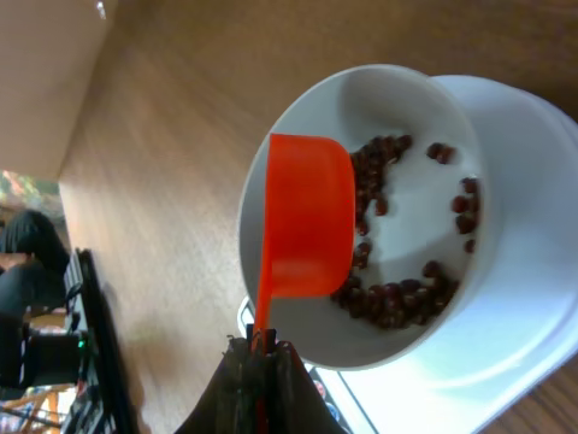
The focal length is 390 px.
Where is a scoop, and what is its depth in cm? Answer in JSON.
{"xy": [311, 179], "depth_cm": 11.2}
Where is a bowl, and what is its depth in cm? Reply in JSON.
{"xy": [377, 100], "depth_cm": 17.3}
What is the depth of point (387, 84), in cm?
15.8
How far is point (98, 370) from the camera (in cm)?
46.8
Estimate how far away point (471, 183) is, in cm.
15.8
